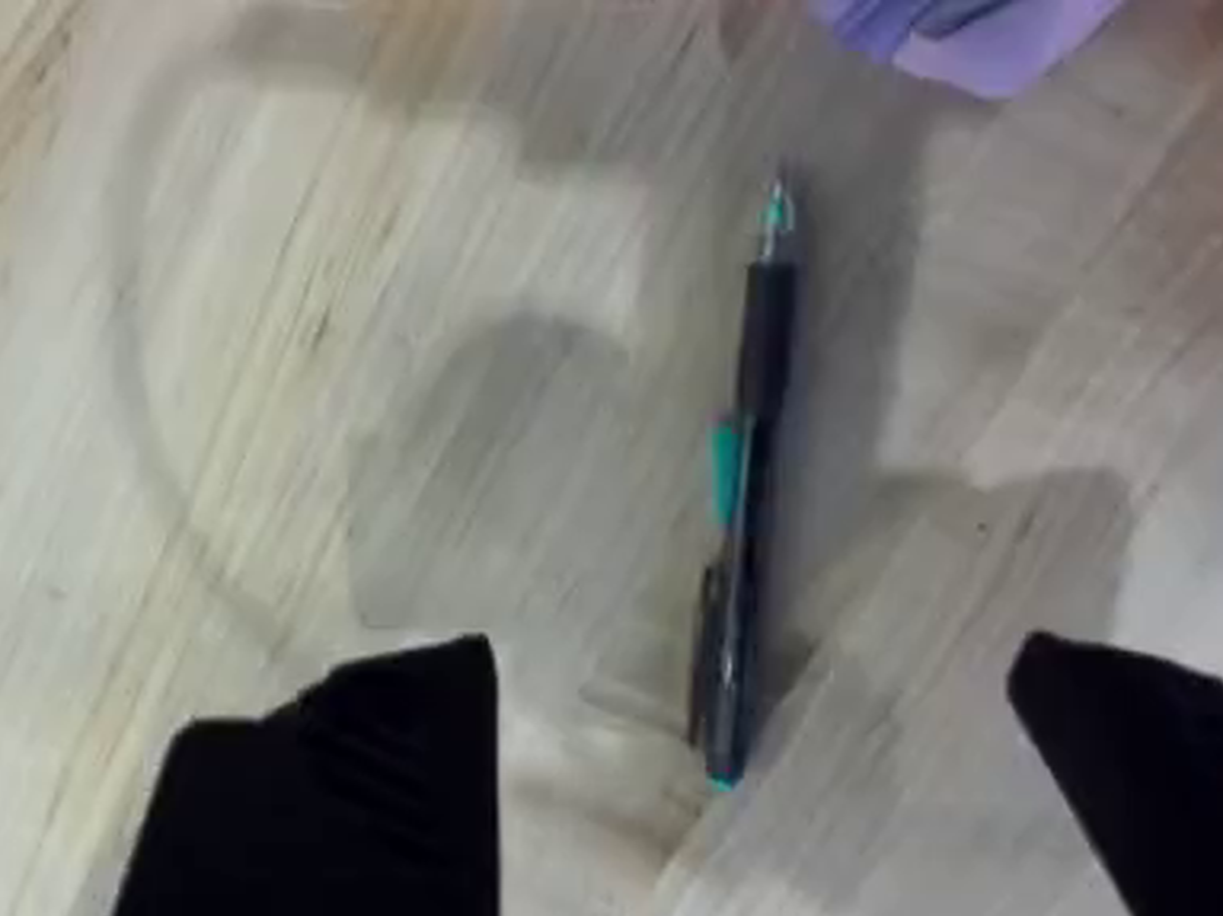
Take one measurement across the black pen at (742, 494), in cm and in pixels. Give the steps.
Physical size ≈ 14.6 cm
Endpoints: (715, 783), (773, 179)
Apparent size = sqrt((773 - 715)^2 + (783 - 179)^2) = 607 px
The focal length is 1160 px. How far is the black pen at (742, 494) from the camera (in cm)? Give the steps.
Depth = focal length * physical size / apparent size = 1160 * 14.6 / 607 = 27.9 cm
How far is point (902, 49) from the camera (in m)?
0.24
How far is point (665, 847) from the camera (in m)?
0.31
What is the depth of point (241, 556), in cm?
30.2
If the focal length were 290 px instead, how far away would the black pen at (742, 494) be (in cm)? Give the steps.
Depth = focal length * physical size / apparent size = 290 * 14.6 / 607 = 7.0 cm
